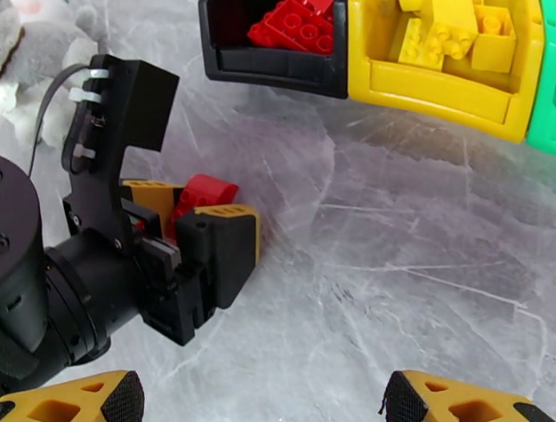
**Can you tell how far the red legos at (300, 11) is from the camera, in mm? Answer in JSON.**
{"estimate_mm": 262}

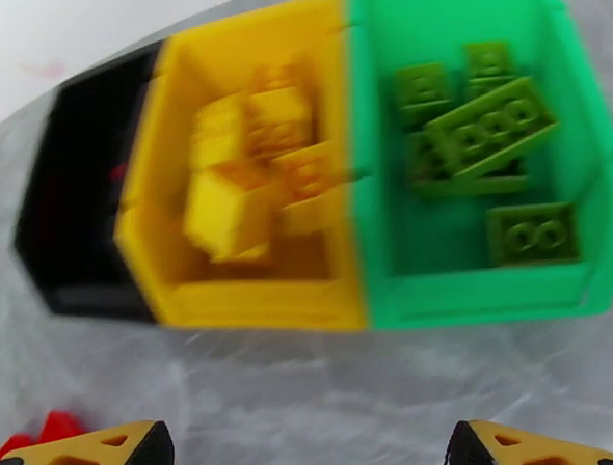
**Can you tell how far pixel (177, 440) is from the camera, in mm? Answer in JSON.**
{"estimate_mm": 253}

